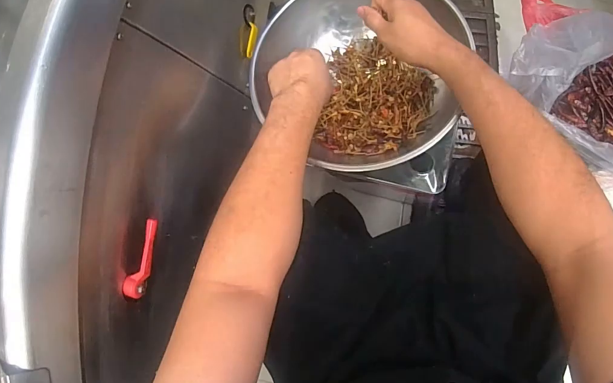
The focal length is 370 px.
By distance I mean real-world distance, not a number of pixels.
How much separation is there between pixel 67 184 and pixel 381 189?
0.72 m

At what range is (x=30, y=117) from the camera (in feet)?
0.79

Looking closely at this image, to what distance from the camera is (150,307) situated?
41.6cm

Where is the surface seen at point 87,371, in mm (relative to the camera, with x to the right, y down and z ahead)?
(-234, 187, 310)

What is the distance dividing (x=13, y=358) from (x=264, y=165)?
1.068ft

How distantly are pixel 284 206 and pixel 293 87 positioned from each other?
16.2cm

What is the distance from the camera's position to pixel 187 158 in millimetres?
471

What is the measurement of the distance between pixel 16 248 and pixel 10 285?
33 mm

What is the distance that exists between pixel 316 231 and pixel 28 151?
1.222 feet

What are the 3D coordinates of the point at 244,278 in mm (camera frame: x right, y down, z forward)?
(-58, 81, 340)

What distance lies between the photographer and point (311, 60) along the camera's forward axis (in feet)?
1.60

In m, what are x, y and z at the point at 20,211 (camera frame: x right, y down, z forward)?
(-0.232, 0.010, 0.235)

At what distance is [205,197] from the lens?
0.51 metres

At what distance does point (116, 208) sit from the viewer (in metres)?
0.36

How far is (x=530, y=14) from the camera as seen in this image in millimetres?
471

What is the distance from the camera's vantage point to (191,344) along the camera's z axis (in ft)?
0.94

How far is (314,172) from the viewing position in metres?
0.93
